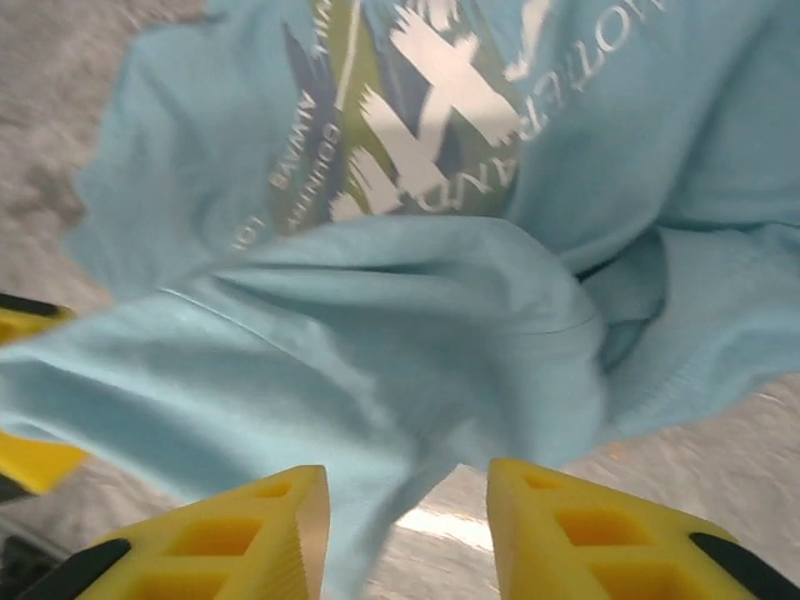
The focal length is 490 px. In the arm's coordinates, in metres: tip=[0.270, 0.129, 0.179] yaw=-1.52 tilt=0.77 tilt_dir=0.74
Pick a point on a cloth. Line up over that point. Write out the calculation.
Cloth: pixel (404, 240)
Spot straight below the gripper: (549, 424)
Error right in the image ≈ -0.028 m
Error up in the image ≈ 0.061 m
Image right, in the arm's axes = (cos(yaw), sin(yaw)) = (cos(-1.52), sin(-1.52)) = (0.051, -0.999)
Image up, in the arm's axes = (-sin(yaw), cos(yaw)) = (0.999, 0.051)
Move = error right * image right + error up * image up = -0.028 * (0.051, -0.999) + 0.061 * (0.999, 0.051) = (0.060, 0.031) m
Target = tip + move = (0.270, 0.129) + (0.060, 0.031) = (0.330, 0.160) m
Length of the move = sqrt(0.060^2 + 0.031^2) = 0.068 m
Lined up already (within 0.02 m)? 0.068 >= 0.02, so no
